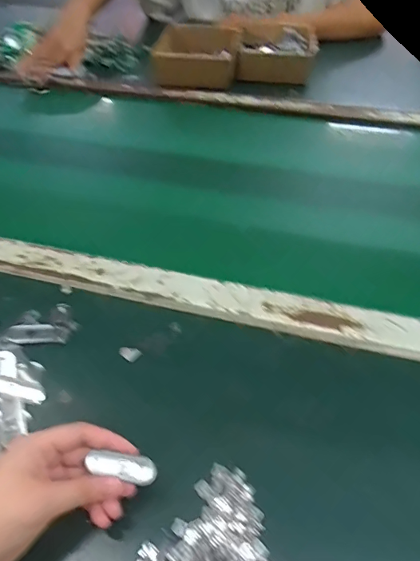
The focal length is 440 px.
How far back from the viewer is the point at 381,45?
934 millimetres

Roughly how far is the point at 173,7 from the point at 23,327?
953 millimetres

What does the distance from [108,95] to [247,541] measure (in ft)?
2.479

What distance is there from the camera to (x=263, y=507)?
1.610ft

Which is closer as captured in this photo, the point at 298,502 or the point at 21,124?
the point at 298,502

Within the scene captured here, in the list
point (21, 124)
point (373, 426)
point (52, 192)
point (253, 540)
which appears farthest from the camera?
point (21, 124)

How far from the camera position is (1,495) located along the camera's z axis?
0.292 meters

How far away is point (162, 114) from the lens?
0.715 metres

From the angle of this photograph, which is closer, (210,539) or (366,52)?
(210,539)

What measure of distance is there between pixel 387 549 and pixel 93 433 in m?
0.316

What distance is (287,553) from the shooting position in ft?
1.522

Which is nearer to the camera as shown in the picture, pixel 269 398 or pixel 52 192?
pixel 269 398

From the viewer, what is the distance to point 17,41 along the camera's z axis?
0.906 metres

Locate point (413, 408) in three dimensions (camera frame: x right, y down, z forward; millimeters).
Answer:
(218, 138, 477)

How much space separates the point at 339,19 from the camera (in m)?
0.902

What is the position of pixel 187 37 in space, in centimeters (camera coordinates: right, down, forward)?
(-4.2, -44.9, 82.2)

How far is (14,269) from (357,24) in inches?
33.42

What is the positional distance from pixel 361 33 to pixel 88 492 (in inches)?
38.75

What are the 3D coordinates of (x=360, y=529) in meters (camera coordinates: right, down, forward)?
(0.154, 0.255, 0.454)

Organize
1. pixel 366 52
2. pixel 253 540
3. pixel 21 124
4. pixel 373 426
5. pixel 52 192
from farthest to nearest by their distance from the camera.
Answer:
1. pixel 366 52
2. pixel 21 124
3. pixel 52 192
4. pixel 373 426
5. pixel 253 540

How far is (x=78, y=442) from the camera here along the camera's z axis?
1.078ft

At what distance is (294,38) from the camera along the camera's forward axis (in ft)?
2.827
